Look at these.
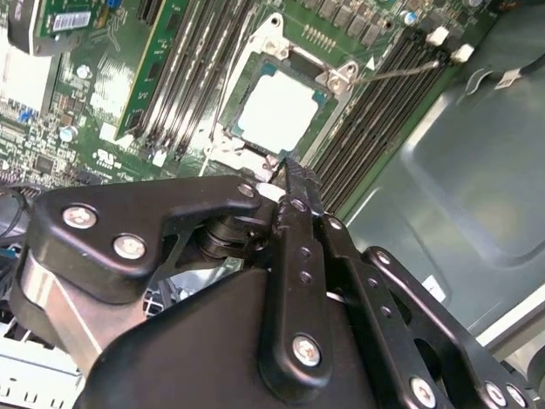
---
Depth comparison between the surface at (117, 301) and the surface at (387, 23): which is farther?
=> The surface at (387, 23).
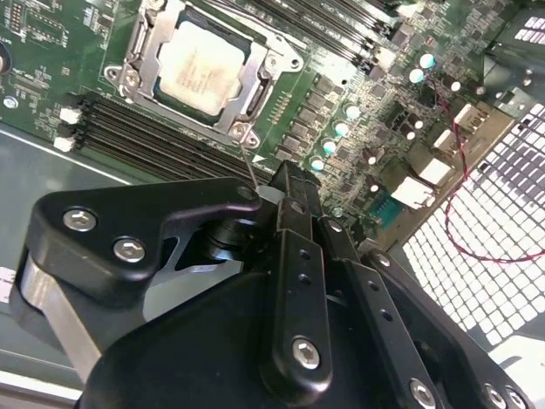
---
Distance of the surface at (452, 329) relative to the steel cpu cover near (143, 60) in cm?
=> Approx. 20 cm.
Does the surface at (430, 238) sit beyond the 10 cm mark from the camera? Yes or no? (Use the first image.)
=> Yes.
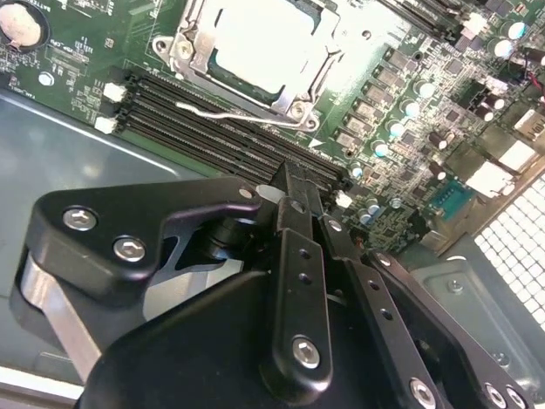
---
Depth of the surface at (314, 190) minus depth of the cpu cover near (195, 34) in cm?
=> Approx. -3 cm.
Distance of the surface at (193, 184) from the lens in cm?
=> Approx. 10 cm.
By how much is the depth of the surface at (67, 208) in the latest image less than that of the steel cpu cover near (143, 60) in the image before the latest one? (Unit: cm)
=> 12 cm.
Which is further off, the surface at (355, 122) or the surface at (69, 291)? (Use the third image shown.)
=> The surface at (355, 122).
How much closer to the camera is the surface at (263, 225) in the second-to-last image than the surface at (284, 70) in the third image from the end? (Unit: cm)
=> 10 cm.
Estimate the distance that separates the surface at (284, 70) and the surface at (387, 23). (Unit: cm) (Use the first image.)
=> Approx. 7 cm.
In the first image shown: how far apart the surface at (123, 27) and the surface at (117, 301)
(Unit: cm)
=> Approx. 19 cm.
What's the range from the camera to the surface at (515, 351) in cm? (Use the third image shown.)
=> Approx. 16 cm.
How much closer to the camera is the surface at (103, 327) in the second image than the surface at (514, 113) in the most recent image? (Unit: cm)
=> 13 cm.
